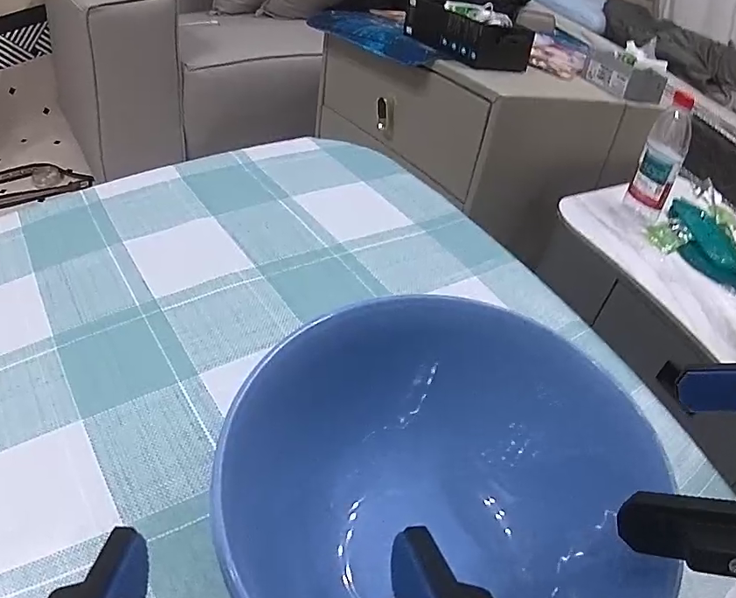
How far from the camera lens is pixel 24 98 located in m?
1.371

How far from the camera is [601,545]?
17.6cm

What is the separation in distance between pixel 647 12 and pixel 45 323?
254.2 centimetres

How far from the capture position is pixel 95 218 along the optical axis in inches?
15.46

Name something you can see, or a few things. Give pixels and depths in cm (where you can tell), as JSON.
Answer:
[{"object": "grey cabinet", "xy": [456, 115], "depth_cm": 72.1}, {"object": "low white side table", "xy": [670, 281], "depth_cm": 65.2}, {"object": "water bottle", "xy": [661, 156]}, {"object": "sofa", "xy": [187, 19]}, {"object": "deep blue bowl", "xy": [492, 445], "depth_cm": 22.2}]

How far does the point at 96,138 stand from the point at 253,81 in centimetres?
34.6

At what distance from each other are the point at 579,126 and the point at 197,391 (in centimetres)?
74.9

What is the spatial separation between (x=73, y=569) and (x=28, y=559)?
2.5cm

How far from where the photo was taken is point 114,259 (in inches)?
14.10

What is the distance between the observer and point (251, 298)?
1.141 feet

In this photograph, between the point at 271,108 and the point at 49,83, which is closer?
the point at 271,108

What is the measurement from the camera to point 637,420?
18.8 centimetres

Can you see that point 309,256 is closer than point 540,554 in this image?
No

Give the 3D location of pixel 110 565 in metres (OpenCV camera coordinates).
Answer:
(-0.046, 0.048, 0.081)

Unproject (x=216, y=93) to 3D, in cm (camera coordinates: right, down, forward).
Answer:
(-29.4, -43.8, 103.3)

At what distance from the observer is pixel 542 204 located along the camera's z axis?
0.861 metres

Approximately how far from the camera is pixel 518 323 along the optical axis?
0.715 feet

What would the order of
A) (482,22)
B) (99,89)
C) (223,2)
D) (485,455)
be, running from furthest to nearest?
(223,2) → (99,89) → (482,22) → (485,455)
